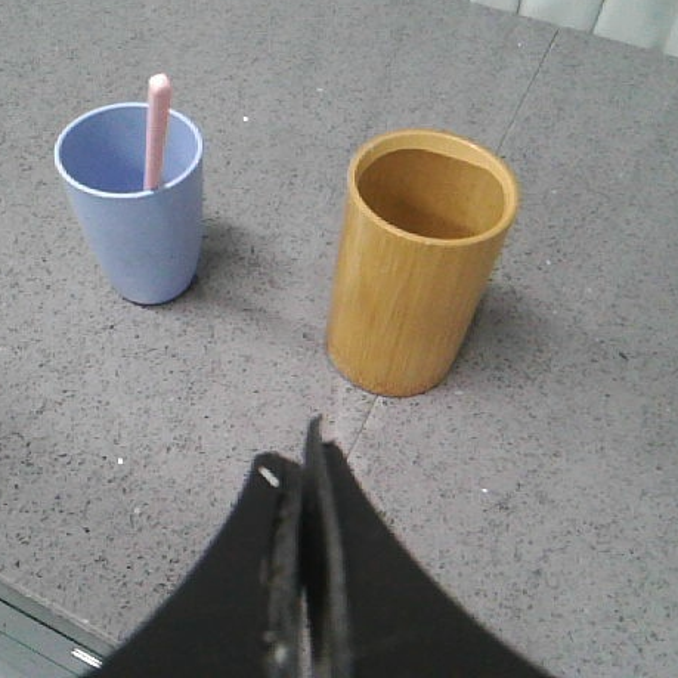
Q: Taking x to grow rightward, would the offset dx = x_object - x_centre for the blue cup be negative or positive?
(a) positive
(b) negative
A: b
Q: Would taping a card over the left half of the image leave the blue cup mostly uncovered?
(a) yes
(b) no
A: b
